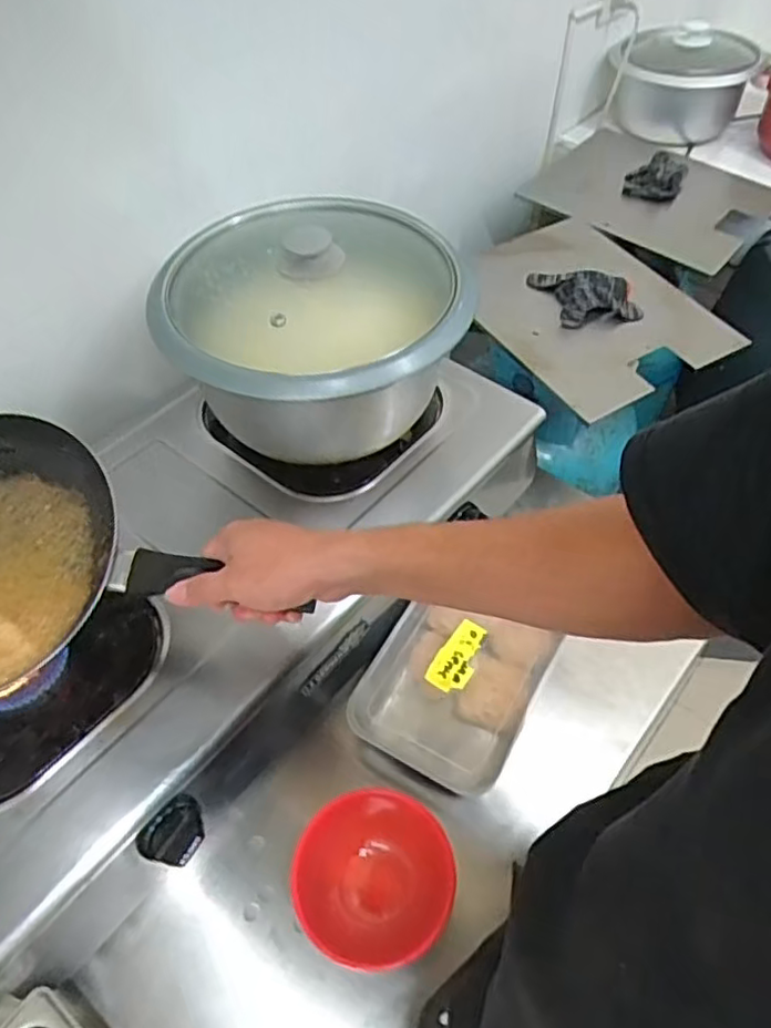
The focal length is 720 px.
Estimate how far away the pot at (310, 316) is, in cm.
70.2
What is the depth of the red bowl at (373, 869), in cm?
57.9
